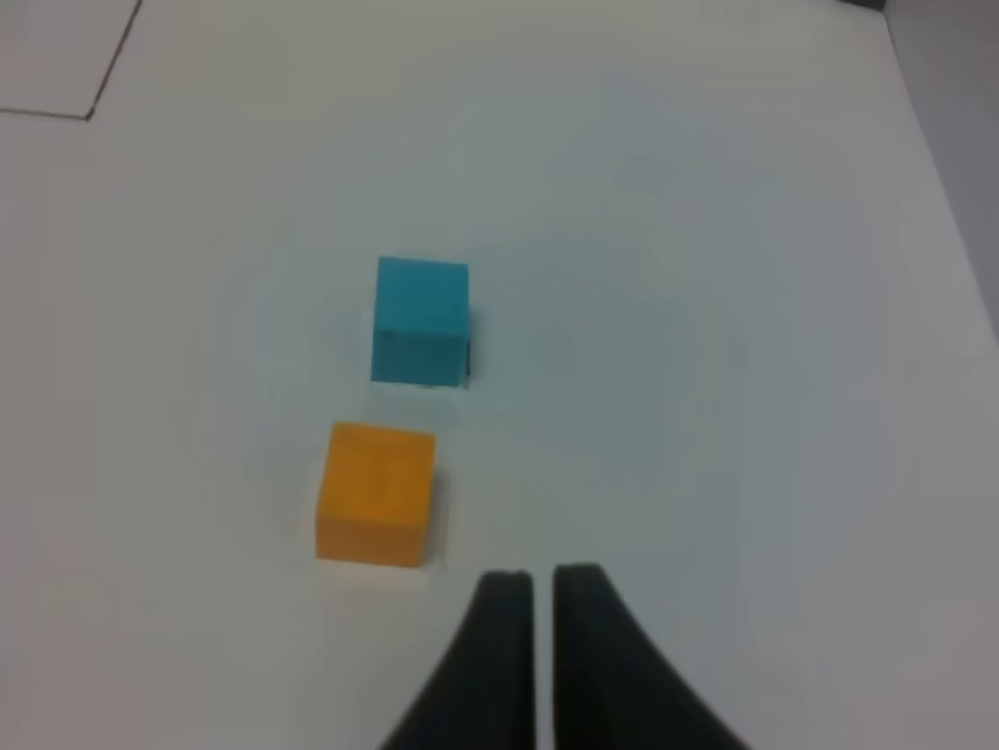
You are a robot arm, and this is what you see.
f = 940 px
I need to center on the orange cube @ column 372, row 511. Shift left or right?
Left, I think.
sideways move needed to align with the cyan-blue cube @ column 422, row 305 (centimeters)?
Roughly 3.5 centimeters left for the cyan-blue cube @ column 422, row 305.
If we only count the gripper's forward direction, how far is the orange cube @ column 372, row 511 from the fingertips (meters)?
About 0.202 meters along the axis.
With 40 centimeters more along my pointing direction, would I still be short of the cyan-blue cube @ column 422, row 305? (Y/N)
N
